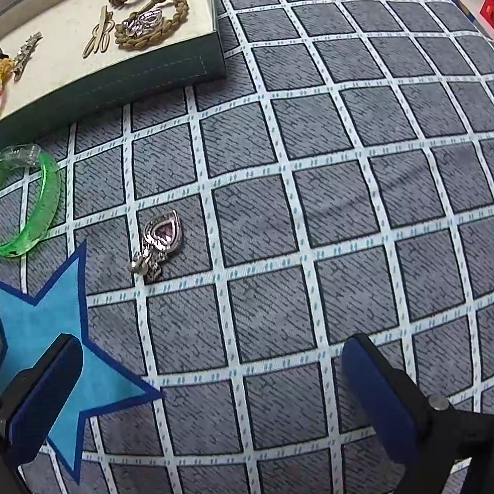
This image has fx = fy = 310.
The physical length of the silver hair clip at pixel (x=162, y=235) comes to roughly 3.4 centimetres.
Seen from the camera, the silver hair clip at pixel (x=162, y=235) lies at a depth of 14.3 centimetres.
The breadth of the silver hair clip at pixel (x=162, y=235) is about 1.8 centimetres.
